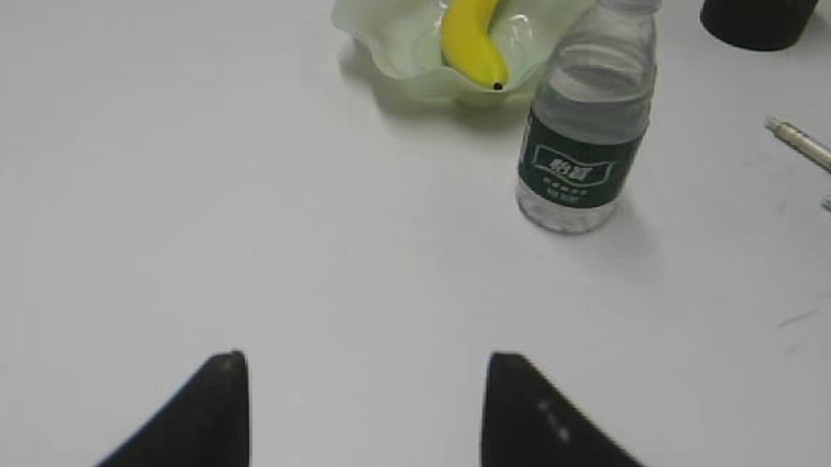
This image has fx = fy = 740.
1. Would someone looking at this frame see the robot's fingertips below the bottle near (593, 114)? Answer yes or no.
yes
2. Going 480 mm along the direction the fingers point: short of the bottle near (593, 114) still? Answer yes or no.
no
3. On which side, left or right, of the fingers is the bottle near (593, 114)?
right
